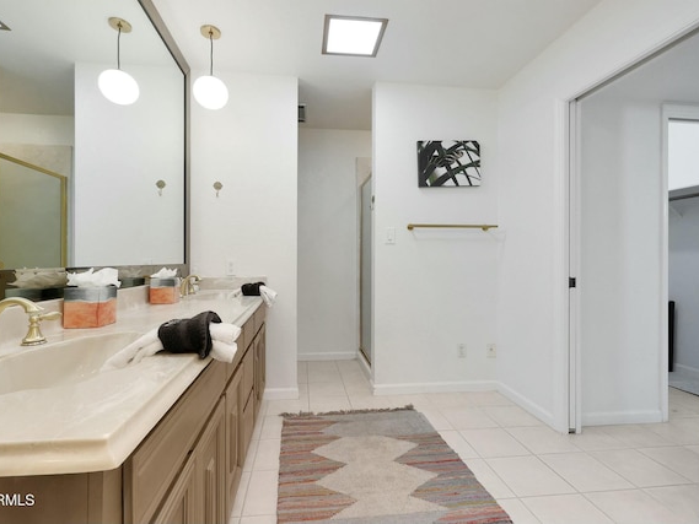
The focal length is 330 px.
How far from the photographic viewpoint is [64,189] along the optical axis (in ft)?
3.72

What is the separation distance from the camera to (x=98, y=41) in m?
1.32

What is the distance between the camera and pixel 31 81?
984 millimetres

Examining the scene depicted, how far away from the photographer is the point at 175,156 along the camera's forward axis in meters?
2.10

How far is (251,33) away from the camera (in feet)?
6.51

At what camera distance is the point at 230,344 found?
0.81 meters

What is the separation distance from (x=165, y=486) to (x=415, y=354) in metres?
2.19

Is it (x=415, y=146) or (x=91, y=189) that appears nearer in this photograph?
(x=91, y=189)

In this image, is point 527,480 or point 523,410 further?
point 523,410

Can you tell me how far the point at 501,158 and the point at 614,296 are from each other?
1.24 metres

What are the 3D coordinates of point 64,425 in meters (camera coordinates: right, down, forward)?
(-0.39, 0.22, 0.44)

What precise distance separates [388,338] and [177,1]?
2460 mm

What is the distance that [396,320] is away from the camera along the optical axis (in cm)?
259

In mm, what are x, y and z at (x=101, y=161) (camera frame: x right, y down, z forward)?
(-1030, -417, 1348)

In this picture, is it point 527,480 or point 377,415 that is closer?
point 527,480

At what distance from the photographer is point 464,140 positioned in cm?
265

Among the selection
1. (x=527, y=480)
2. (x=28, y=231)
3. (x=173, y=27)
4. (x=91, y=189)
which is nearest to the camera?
(x=28, y=231)

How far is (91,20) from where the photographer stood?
4.24 feet

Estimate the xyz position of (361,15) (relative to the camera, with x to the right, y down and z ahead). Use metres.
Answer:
(0.07, -1.38, 1.86)

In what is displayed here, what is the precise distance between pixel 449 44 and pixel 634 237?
1.68 meters

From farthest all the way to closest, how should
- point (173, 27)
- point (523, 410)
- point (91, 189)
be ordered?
point (523, 410) > point (173, 27) > point (91, 189)

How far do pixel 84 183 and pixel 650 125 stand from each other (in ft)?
10.1

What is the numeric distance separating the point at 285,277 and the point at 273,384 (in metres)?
0.80
